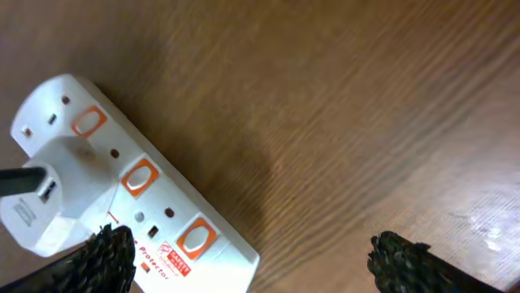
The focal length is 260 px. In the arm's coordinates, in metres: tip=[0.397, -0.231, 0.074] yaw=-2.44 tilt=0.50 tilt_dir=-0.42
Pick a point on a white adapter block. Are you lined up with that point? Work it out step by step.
White adapter block: pixel (53, 191)
Going straight down, the gripper lands at: (286, 200)
Offset right in the picture: about -0.118 m
Offset up in the picture: about 0.011 m
Picture right, in the arm's axes = (cos(yaw), sin(yaw)) = (cos(-2.44), sin(-2.44)) = (-0.764, -0.645)
Picture up, in the arm's axes = (-sin(yaw), cos(yaw)) = (0.645, -0.764)
Move = offset right * picture right + offset up * picture up = -0.118 * (-0.764, -0.645) + 0.011 * (0.645, -0.764) = (0.097, 0.068) m
New position = tip + move = (0.397, -0.231) + (0.097, 0.068) = (0.494, -0.163) m
Distance to move = sqrt(0.097^2 + 0.068^2) = 0.118 m
Lined up (within 0.02 m)? 0.118 >= 0.02, so no
